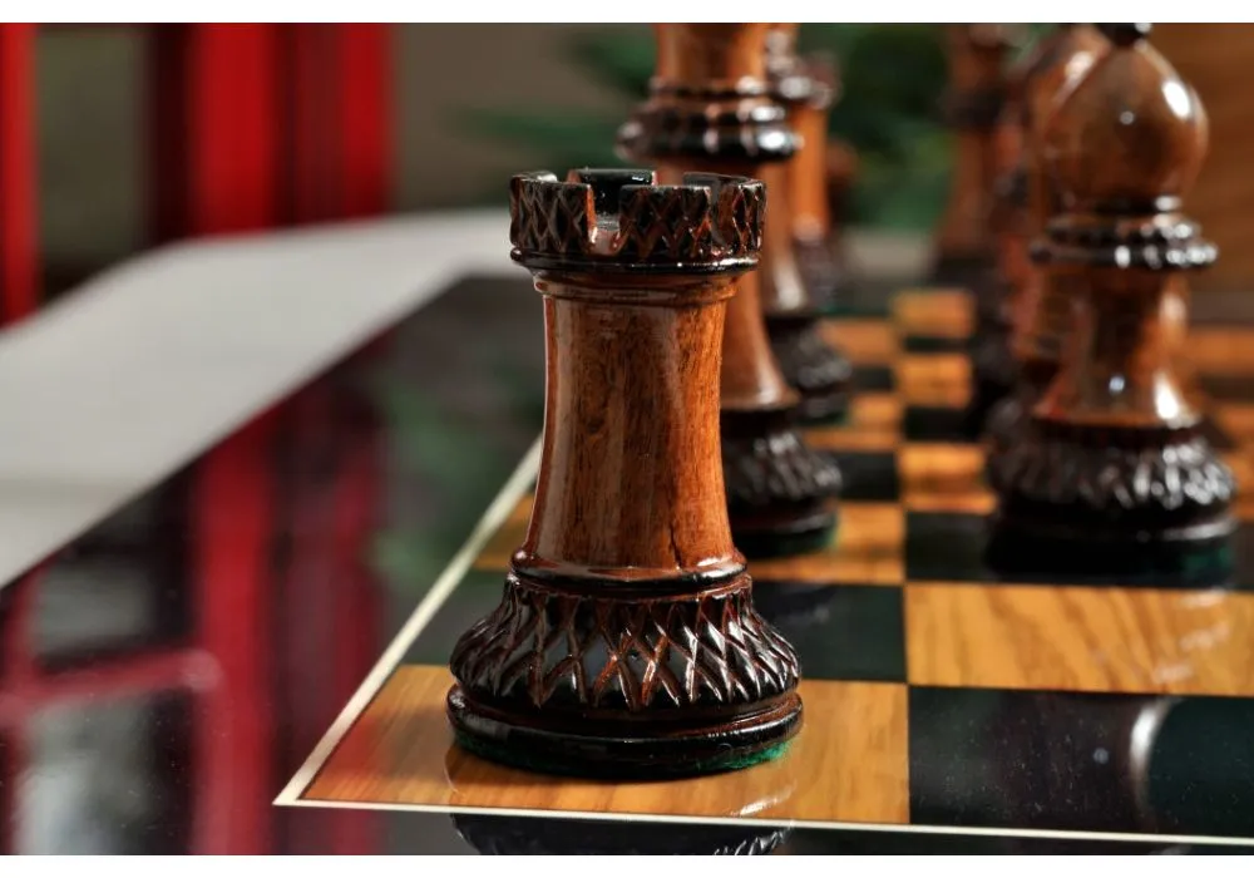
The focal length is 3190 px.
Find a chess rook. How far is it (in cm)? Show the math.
Pixel: (628, 502)
Endpoints: (623, 773), (633, 171)
Span in pixels = √((633 - 623)² + (773 - 171)²) = 602 px
True span ≈ 6.4 cm
Depth = focal length × true span / span in pixels = 3190 × 6.4 / 602 = 33.9 cm
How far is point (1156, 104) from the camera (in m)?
0.428
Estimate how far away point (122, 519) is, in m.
0.447
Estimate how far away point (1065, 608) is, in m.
0.410
